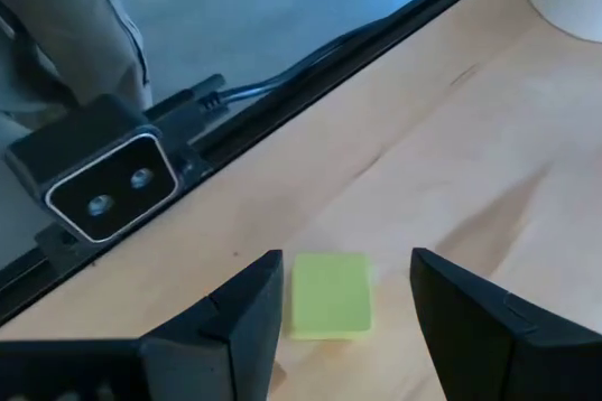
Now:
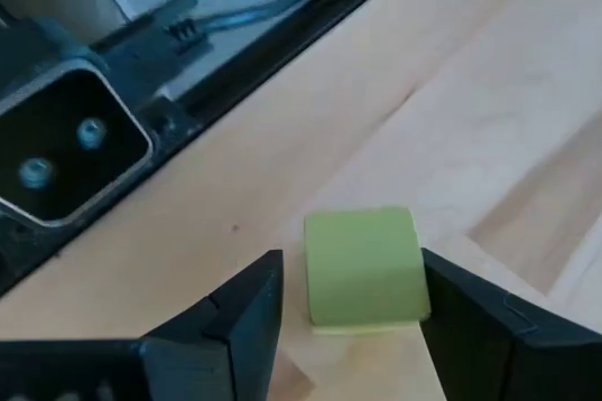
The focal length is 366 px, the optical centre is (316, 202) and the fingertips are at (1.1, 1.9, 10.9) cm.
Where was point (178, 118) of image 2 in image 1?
[195, 160]
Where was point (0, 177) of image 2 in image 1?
[76, 208]
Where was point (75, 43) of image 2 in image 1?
[142, 117]
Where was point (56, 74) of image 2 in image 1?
[128, 140]
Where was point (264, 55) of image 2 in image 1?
[264, 116]
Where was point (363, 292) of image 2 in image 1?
[330, 311]
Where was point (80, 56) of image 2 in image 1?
[146, 128]
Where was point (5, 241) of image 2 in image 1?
[54, 249]
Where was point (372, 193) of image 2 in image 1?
[339, 235]
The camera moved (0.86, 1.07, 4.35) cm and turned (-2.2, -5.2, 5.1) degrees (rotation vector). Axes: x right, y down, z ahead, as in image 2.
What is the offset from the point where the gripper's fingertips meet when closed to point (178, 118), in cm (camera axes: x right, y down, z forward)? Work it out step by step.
In image 1: (195, 160)
Lens distortion: small
Without the rotation = (195, 160) rotated by (2.2, 5.2, -5.1) degrees = (227, 156)
Disparity in x = 227 − 178 = 49 px
Pixels from centre = 227 − 316 = -89 px
Depth = (focal length × move right − pixels from centre × move ahead) / disparity = (366 × 0.86 − (-89) × 4.35) / 49 = (314.76 − (-387.15)) / 49 = 701.91 / 49 = 14.3 cm
Right of the camera = (x − centre x) × depth / focal length = (178 − 316) × 14.3 / 366 = -5.4 cm
Down from the camera = (y − centre y) × depth / focal length = (118 − 202) × 14.3 / 366 = -3.3 cm
Offset = (right, down, depth) − fingertips = (-5.4, -3.3, 14.3) − (1.1, 1.9, 10.9) = (-6.5, -5.2, 3.4) cm
Would closing now pinch that exact spot? no
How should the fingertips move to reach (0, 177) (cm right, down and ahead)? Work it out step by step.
In image 1: (76, 208)
Lens distortion: small
Without the rotation = (76, 208) rotated by (2.2, 5.2, -5.1) degrees = (122, 213)
Disparity in x = 122 − 0 = 122 px
Pixels from centre = 122 − 316 = -194 px
Depth = (focal length × move right − pixels from centre × move ahead) / disparity = (366 × 0.86 − (-194) × 4.35) / 122 = (314.76 − (-843.9)) / 122 = 1158.66 / 122 = 9.5 cm
Right of the camera = (x − centre x) × depth / focal length = (0 − 316) × 9.5 / 366 = -8.2 cm
Down from the camera = (y − centre y) × depth / focal length = (177 − 202) × 9.5 / 366 = -0.6 cm
Offset = (right, down, depth) − fingertips = (-8.2, -0.6, 9.5) − (1.1, 1.9, 10.9) = (-9.3, -2.5, -1.4) cm
Would closing now pinch that exact spot? no
